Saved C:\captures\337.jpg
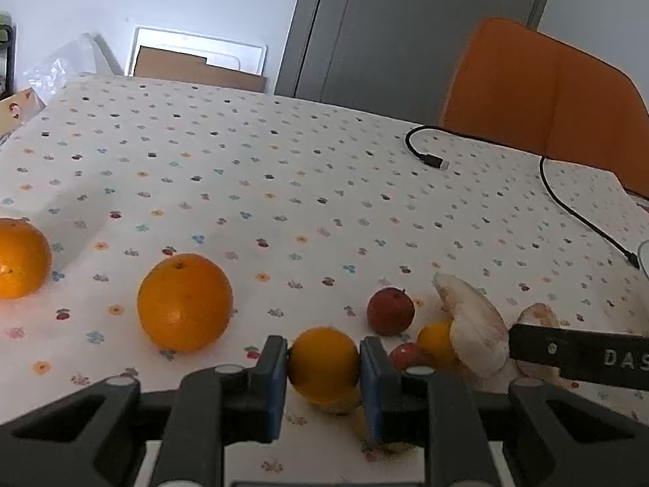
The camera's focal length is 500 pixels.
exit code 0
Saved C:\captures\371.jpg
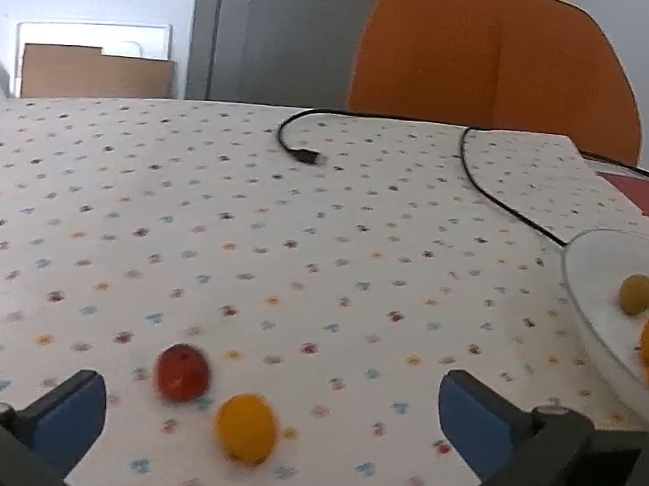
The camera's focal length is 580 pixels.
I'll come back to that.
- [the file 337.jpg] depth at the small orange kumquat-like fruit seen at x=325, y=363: 13.7 cm
